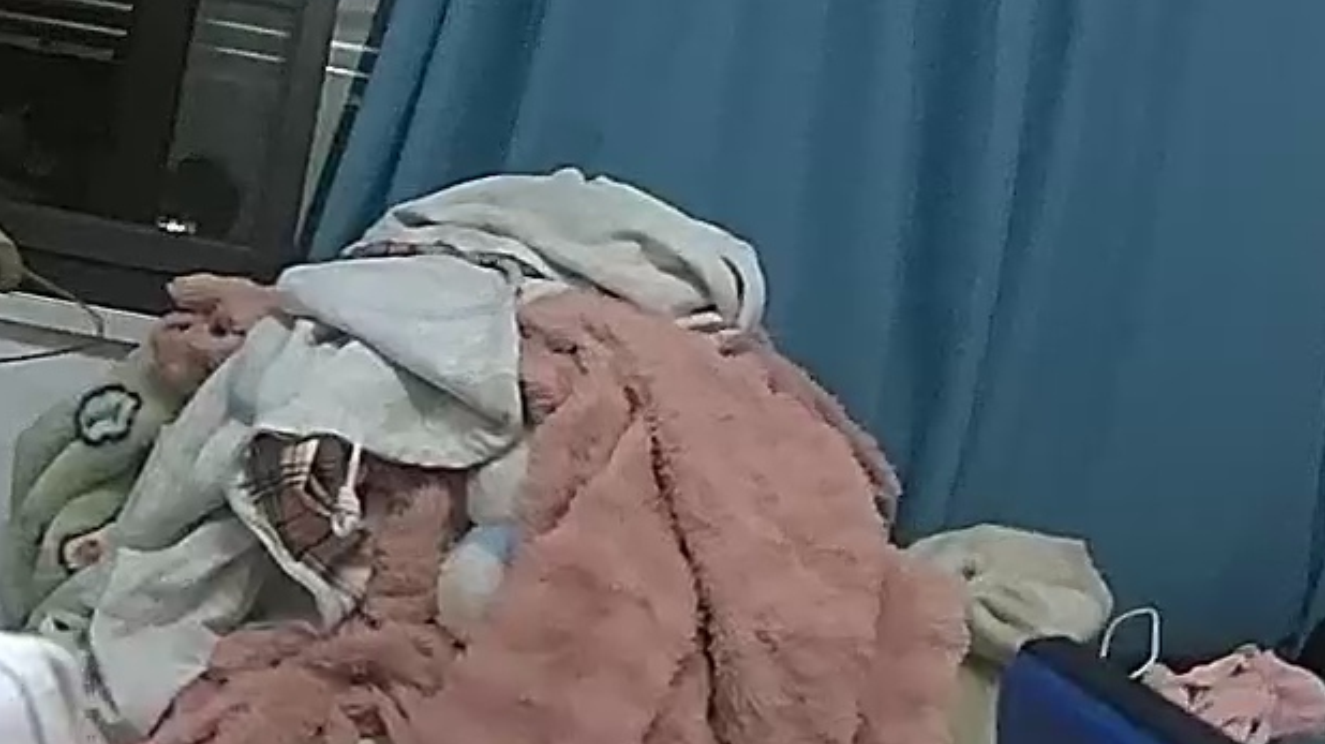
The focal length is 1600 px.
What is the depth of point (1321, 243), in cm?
193.2
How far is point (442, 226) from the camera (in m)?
1.523
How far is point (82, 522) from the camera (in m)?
1.431
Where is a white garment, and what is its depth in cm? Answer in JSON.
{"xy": [543, 224], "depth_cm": 147.5}
